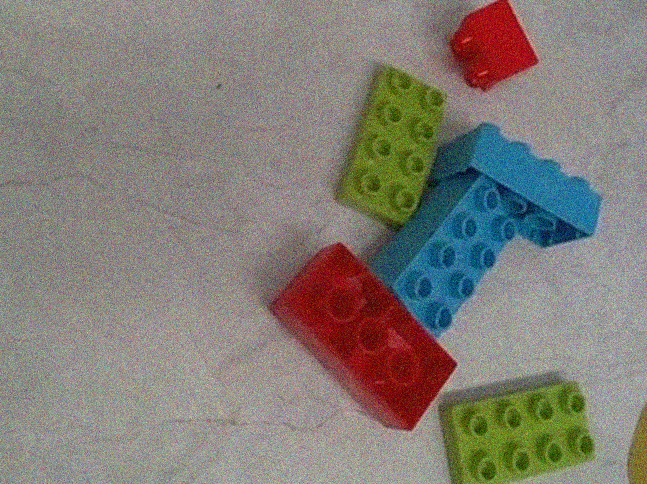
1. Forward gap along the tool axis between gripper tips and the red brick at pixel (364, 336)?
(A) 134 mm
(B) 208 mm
A
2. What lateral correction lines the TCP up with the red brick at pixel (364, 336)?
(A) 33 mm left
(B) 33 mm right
B
